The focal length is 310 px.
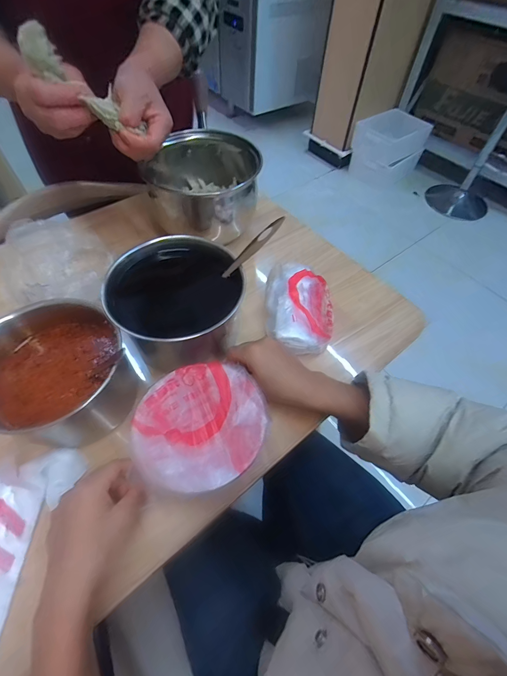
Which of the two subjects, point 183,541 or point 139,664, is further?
point 139,664

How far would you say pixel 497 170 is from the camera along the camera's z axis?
1.72 metres

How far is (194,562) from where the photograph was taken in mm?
520

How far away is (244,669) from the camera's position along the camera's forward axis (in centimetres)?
44.5

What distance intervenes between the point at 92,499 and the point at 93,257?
0.41 metres

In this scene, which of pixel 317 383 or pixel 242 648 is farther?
pixel 242 648

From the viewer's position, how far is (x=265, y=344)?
38.6cm

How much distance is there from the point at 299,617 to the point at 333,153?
7.718 feet

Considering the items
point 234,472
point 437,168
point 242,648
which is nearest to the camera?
point 234,472

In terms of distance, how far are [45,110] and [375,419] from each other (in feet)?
1.75

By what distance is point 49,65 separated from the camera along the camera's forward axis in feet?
1.16

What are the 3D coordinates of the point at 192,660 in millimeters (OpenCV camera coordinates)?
(-91, 475, 454)

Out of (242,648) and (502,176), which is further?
(502,176)

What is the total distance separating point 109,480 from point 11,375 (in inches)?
6.96

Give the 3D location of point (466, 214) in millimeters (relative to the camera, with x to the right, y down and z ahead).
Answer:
(1324, -767, 1913)

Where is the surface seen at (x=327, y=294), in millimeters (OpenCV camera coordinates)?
(116, -68, 484)

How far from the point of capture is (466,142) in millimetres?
2032

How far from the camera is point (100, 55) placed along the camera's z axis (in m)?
0.51

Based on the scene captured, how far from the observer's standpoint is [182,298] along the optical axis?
1.470ft

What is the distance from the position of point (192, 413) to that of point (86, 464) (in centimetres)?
15.5

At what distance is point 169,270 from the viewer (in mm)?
426

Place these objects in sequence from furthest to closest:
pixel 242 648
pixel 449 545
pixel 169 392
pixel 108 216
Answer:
pixel 108 216, pixel 242 648, pixel 169 392, pixel 449 545

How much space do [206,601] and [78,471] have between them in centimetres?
32.5
